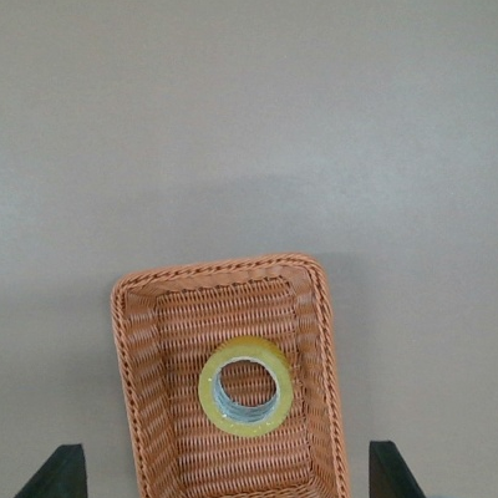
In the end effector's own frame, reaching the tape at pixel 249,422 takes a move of 3 mm to the right, 159 mm down and 388 mm forward.
